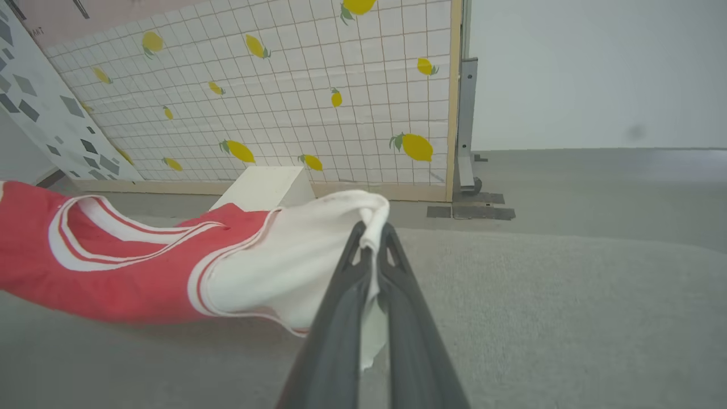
Is the spot at pixel [556, 244] nearer to the point the photo was taken from than the spot at pixel [594, 334]?
No.
For this photo, is the spot at pixel [400, 99] or the spot at pixel [442, 209] closer to the camera?
The spot at pixel [400, 99].
From where the camera stands, is the spot at pixel [656, 144] or the spot at pixel [599, 23] closer?
The spot at pixel [599, 23].
Depth reading at the spot at pixel [399, 209]?
906mm.
what's the real distance the spot at pixel [594, 334] to the spot at pixel [656, 144]
911mm.
